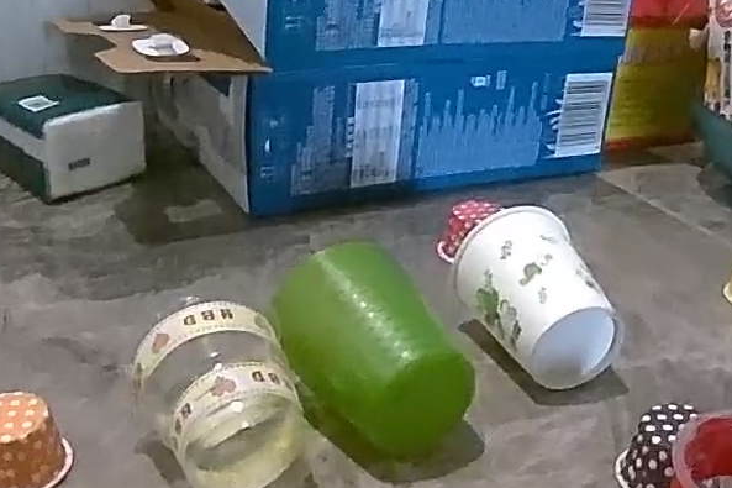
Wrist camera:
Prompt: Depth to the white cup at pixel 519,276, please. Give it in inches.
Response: Looks like 17.3in.

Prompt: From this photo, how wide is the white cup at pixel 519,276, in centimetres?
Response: Somewhere near 5.6cm.

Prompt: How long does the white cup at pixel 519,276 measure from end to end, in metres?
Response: Best guess, 0.096m.

